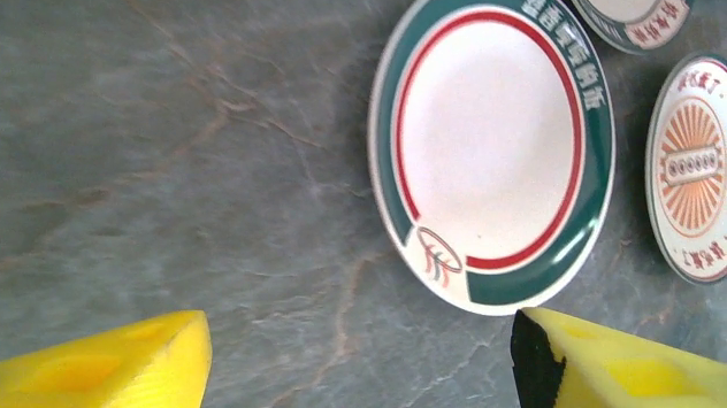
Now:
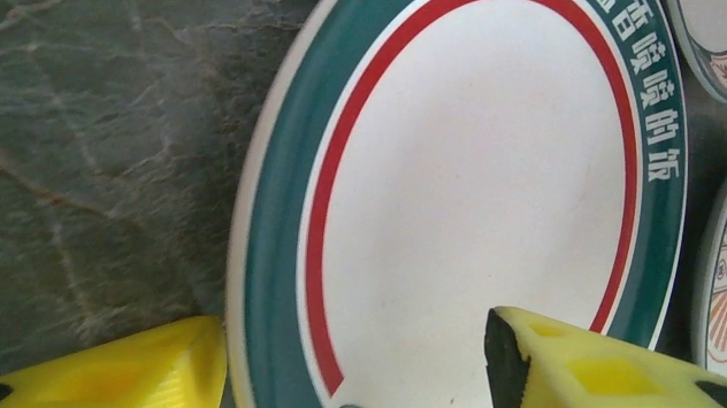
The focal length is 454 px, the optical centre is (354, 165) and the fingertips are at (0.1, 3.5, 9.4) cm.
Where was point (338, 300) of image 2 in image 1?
[413, 176]
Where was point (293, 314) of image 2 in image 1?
[393, 180]
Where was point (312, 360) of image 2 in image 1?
[405, 202]
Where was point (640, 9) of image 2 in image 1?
[554, 12]
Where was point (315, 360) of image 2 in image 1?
[406, 202]
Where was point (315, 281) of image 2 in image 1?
[401, 165]
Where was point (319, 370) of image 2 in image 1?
[408, 208]
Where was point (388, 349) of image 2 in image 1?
[440, 204]
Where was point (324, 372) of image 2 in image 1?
[411, 209]
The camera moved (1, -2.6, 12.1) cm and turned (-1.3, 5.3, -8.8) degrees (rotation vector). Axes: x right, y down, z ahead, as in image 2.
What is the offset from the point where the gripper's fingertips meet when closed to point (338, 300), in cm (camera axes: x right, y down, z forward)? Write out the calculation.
Match in image 1: (413, 176)
Lens distortion: small
Without the rotation = (413, 176) rotated by (1.3, -5.3, 8.8) degrees = (369, 171)
Shift in y = 171 - 300 = -129 px
Pixels from centre = 171 - 165 = 6 px
Depth = (focal length * move down - pixels from centre * move ahead) / shift = (454 * (-2.6) - 6 * 12.1) / (-129) = (-1180.4 - 72.6) / (-129) = -1253 / (-129) = 9.7 cm
Right of the camera = (x - centre x) * depth / focal length = (338 - 354) * 9.7 / 454 = -0.3 cm
Down from the camera = (y - centre y) * depth / focal length = (300 - 165) * 9.7 / 454 = 2.9 cm
From the fingertips = (right, down, depth) - fingertips = (-0.3, 2.9, 9.7) - (0.1, 3.5, 9.4) = (-0.4, -0.6, 0.3) cm
Would the fingertips close on that exact spot? maybe
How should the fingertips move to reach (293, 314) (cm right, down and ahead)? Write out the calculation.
Match in image 1: (393, 180)
Lens distortion: small
Without the rotation = (393, 180) rotated by (1.3, -5.3, 8.8) degrees = (349, 172)
Shift in y = 172 - 314 = -142 px
Pixels from centre = 172 - 165 = 7 px
Depth = (focal length * move down - pixels from centre * move ahead) / shift = (454 * (-2.6) - 7 * 12.1) / (-142) = (-1180.4 - 84.7) / (-142) = -1265.1 / (-142) = 8.9 cm
Right of the camera = (x - centre x) * depth / focal length = (293 - 354) * 8.9 / 454 = -1.2 cm
Down from the camera = (y - centre y) * depth / focal length = (314 - 165) * 8.9 / 454 = 2.9 cm
From the fingertips = (right, down, depth) - fingertips = (-1.2, 2.9, 8.9) - (0.1, 3.5, 9.4) = (-1.3, -0.6, -0.5) cm
Would the fingertips close on that exact spot? yes
